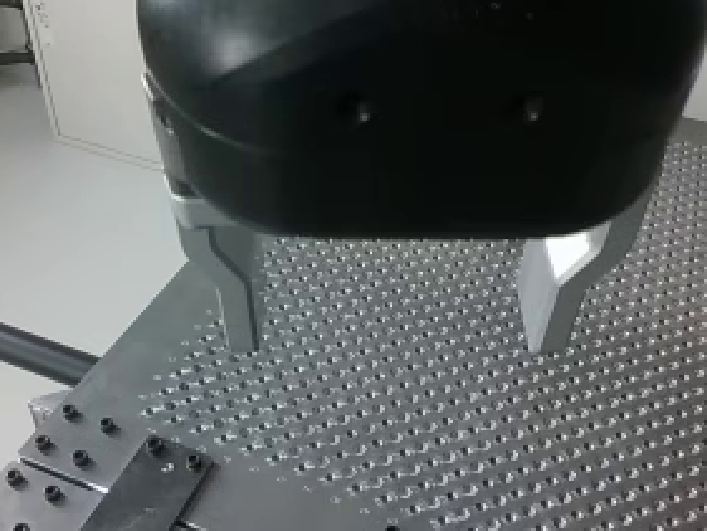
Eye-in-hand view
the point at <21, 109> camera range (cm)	211.2
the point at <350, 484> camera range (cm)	51.1
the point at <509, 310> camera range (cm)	65.5
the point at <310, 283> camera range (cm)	66.5
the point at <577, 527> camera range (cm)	49.8
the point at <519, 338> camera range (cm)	62.9
